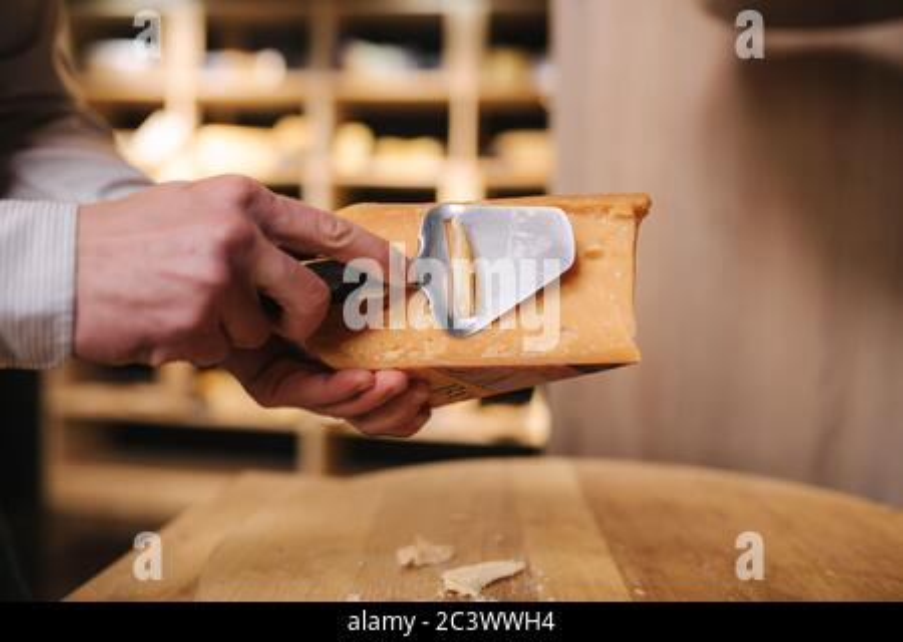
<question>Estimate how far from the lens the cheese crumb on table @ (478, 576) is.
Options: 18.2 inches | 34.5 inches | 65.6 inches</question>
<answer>34.5 inches</answer>
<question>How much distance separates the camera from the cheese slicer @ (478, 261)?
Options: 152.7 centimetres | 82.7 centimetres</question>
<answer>82.7 centimetres</answer>
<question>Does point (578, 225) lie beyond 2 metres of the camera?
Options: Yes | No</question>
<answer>No</answer>
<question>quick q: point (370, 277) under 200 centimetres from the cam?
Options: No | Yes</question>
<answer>Yes</answer>
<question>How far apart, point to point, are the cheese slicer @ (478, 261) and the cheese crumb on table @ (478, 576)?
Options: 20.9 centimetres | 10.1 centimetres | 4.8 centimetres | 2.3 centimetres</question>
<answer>20.9 centimetres</answer>
